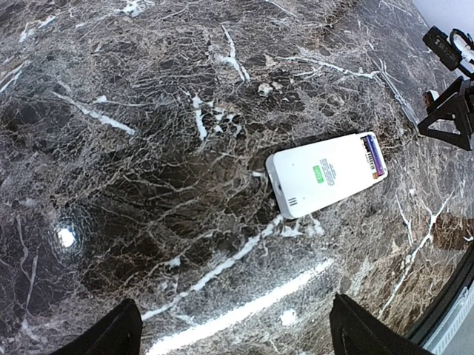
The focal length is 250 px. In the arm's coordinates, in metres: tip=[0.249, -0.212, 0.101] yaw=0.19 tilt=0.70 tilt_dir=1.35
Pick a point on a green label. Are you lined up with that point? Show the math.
Green label: at (316, 168)
Spot straight below the gripper: (196, 277)
Gap right in the image ~ 0.095 m
Gap up in the image ~ 0.083 m
Image right, in the arm's axes = (cos(yaw), sin(yaw)) = (cos(0.19), sin(0.19)) = (0.982, 0.189)
Image up, in the arm's axes = (-sin(yaw), cos(yaw)) = (-0.189, 0.982)
Move = gap right * image right + gap up * image up = 0.095 * (0.982, 0.189) + 0.083 * (-0.189, 0.982) = (0.078, 0.099) m
Goal = tip + move = (0.249, -0.212) + (0.078, 0.099) = (0.327, -0.113) m
Distance to move = sqrt(0.078**2 + 0.099**2) = 0.126 m
Lined up (within 0.02 m)? 0.126 >= 0.02, so no
